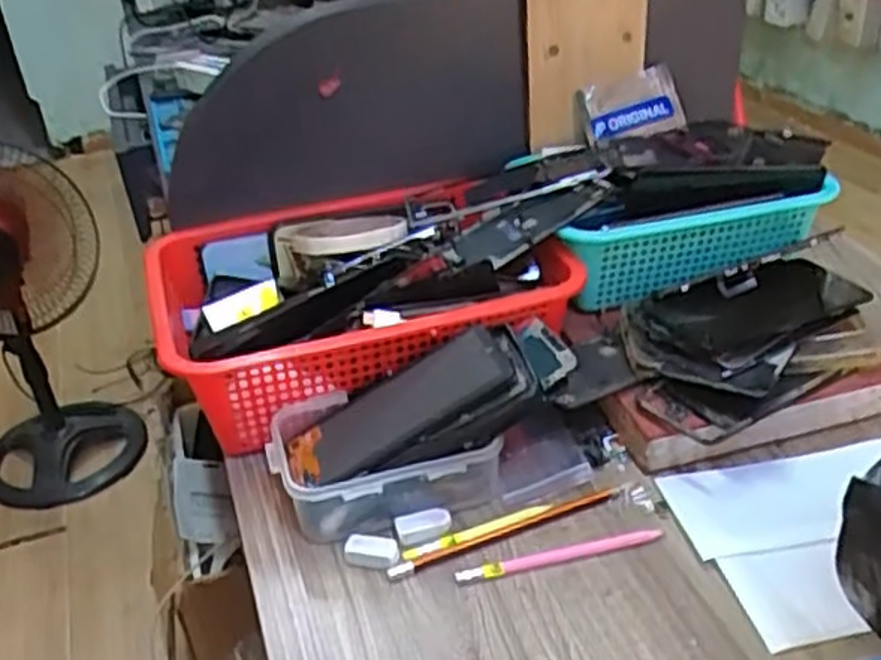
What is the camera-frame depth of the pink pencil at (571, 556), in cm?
55.0
